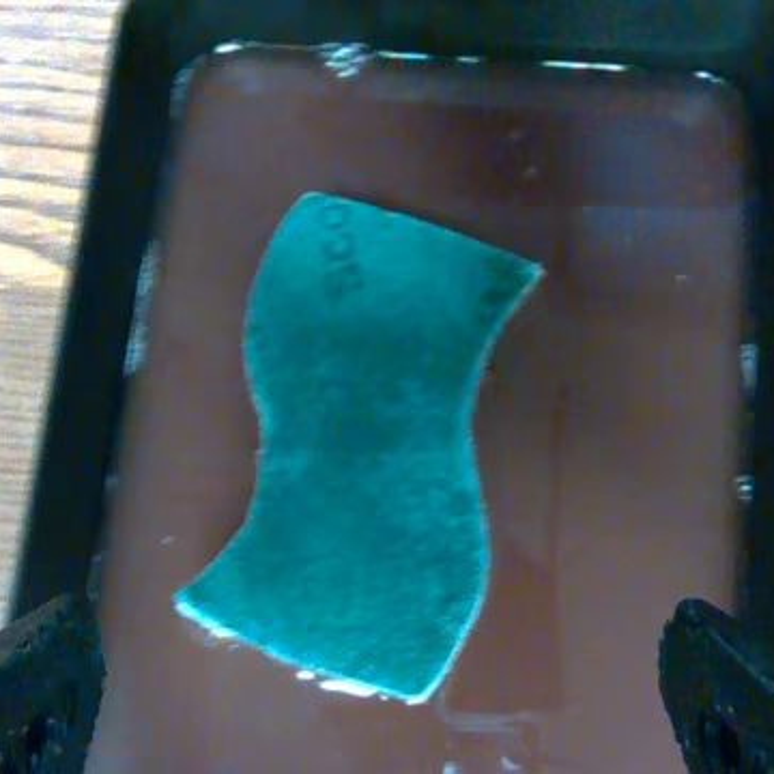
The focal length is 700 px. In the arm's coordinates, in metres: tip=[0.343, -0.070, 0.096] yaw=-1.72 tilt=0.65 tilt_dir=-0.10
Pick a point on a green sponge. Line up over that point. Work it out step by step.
Green sponge: pixel (340, 583)
Spot straight below the gripper: (389, 586)
Gap right in the picture ≈ -0.011 m
Gap up in the picture ≈ 0.000 m
Picture right, in the arm's axes = (cos(yaw), sin(yaw)) = (cos(-1.72), sin(-1.72)) = (-0.149, -0.989)
Picture up, in the arm's axes = (-sin(yaw), cos(yaw)) = (0.989, -0.149)
Move = gap right × picture right + gap up × picture up = -0.011 × (-0.149, -0.989) + 0.000 × (0.989, -0.149) = (0.002, 0.011) m
New position = tip + move = (0.343, -0.070) + (0.002, 0.011) = (0.345, -0.059) m
Distance to move = √(0.002² + 0.011²) = 0.011 m
Lined up to begin with (within 0.02 m)? 0.011 < 0.02, so yes
